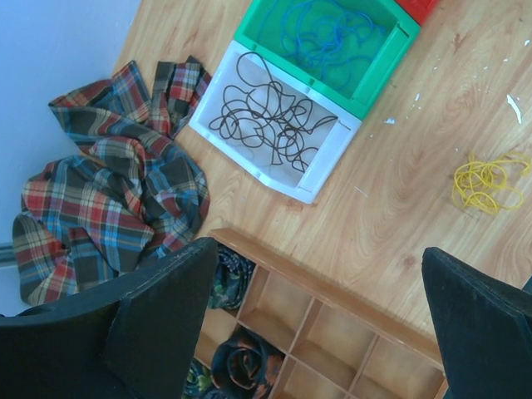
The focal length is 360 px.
The sideways direction that takes the gripper toward the white bin at (278, 168) is left.
As seen in the photo, from the wooden tray at (353, 357) the gripper is off to the left.
Vertical direction of the white bin at (278, 168) from the wooden tray at (353, 357) in the frame: up
